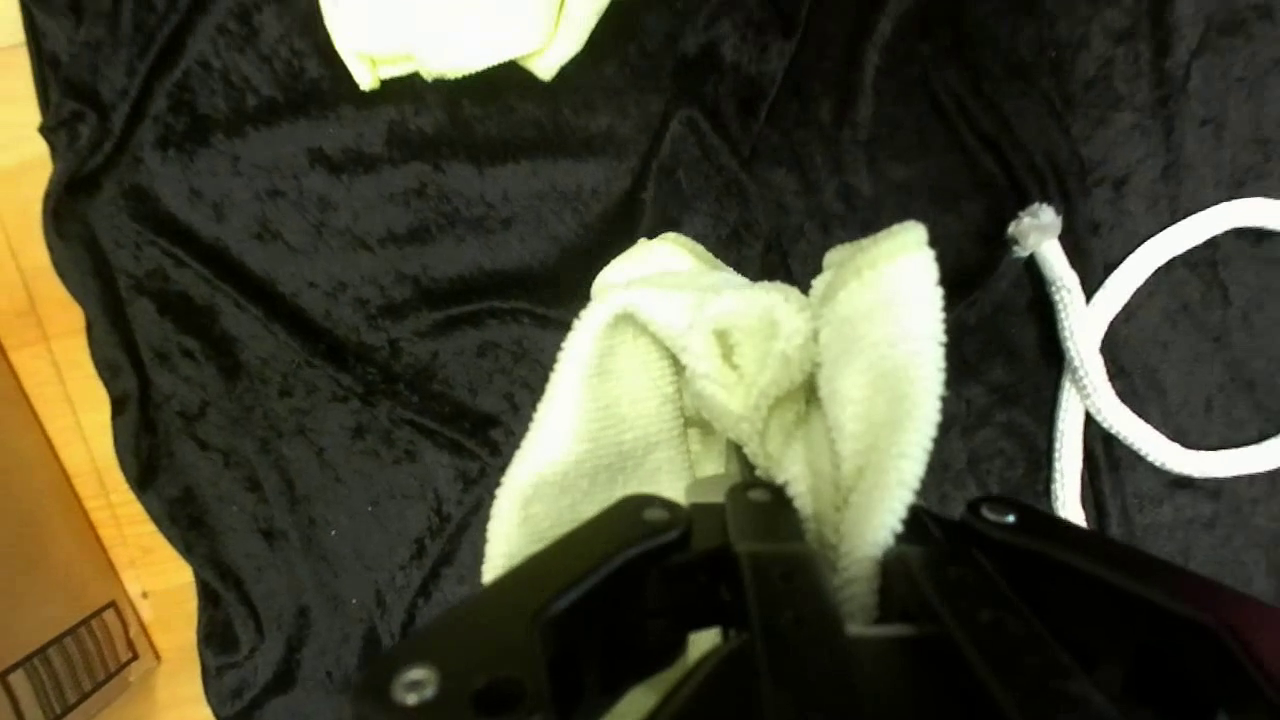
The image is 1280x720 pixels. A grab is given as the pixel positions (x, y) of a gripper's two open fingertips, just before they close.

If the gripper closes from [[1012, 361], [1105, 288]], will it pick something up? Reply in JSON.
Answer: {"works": true}

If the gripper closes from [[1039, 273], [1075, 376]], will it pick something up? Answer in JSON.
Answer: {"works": false, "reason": "too_narrow"}

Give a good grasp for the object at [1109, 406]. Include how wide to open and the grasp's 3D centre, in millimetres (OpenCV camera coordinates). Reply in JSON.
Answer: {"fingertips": [[1033, 412], [1110, 350]], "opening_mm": 49, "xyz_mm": [222, 9, 381]}

